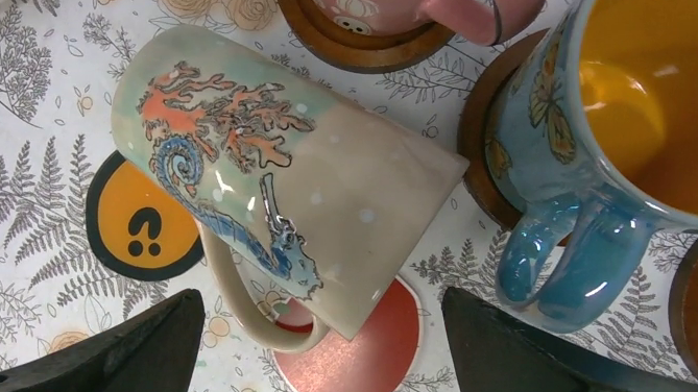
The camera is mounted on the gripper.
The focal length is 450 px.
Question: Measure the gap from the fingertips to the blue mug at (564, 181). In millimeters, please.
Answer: 85 mm

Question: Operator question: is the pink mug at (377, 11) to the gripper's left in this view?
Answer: no

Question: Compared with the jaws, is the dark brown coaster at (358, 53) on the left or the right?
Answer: right

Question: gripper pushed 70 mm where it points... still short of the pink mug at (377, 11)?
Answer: yes

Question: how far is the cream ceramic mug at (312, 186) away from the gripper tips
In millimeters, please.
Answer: 41 mm

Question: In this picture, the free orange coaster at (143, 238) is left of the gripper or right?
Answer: left

